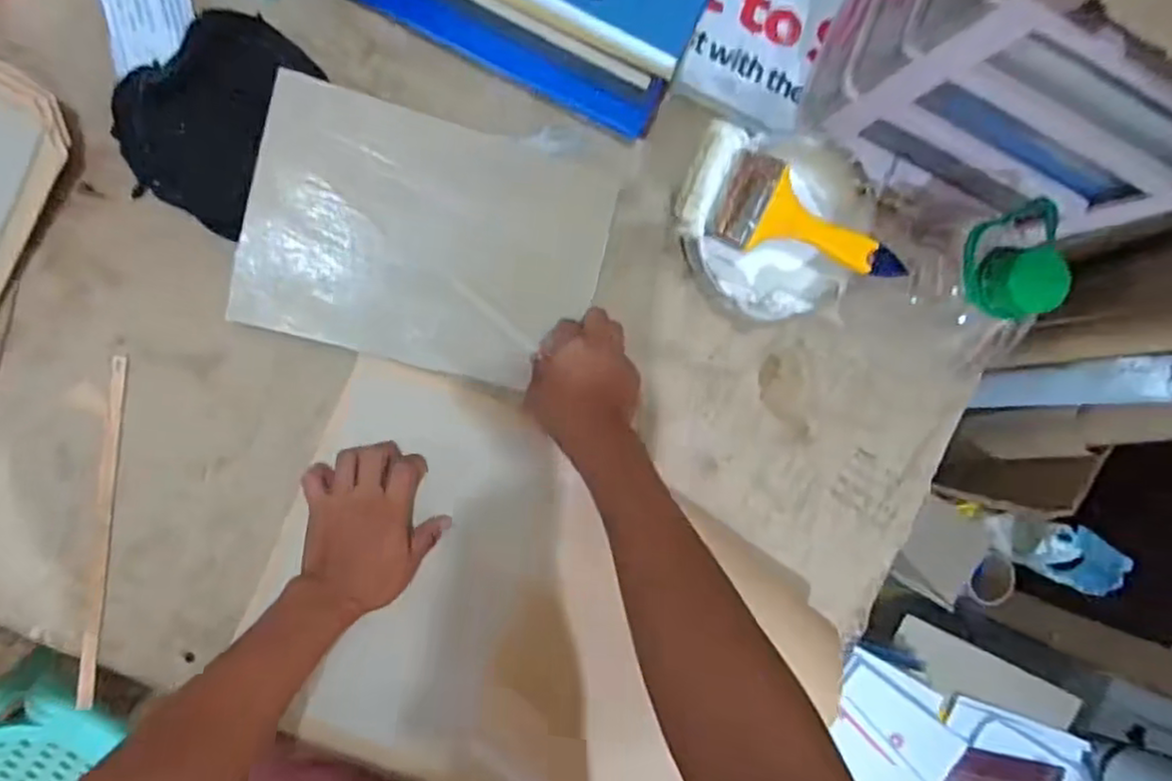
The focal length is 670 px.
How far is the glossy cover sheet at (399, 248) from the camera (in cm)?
56.4
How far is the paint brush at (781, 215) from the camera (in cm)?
53.5
